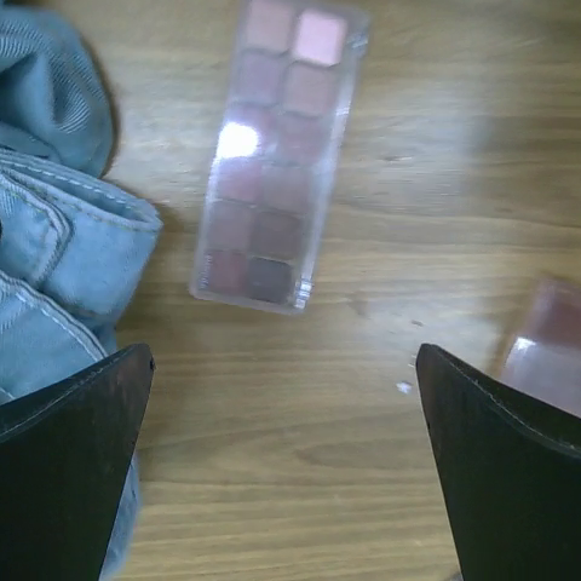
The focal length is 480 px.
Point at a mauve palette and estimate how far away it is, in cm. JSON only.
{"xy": [298, 47], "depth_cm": 19.8}
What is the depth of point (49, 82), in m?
0.16
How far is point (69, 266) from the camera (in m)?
0.17
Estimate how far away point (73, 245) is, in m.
0.16
